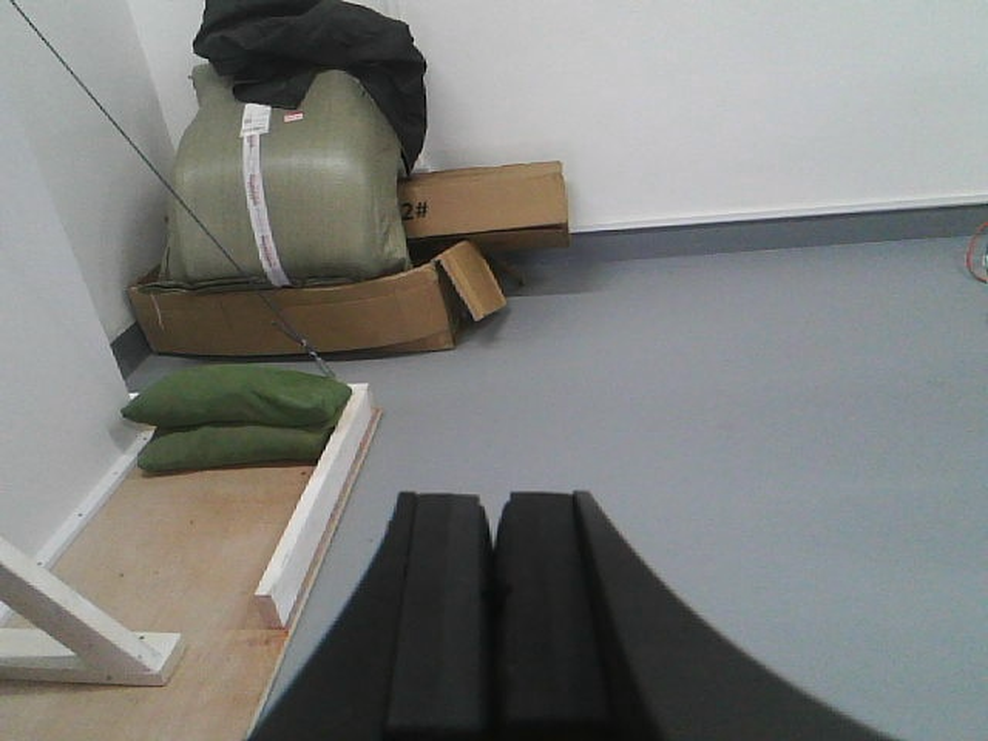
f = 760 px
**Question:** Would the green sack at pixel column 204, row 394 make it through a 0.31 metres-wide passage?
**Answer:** yes

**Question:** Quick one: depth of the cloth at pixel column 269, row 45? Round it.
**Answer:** 2.0 metres

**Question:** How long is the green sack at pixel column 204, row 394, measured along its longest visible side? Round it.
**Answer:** 0.5 metres

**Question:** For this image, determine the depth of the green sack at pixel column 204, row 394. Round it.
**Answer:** 1.6 metres

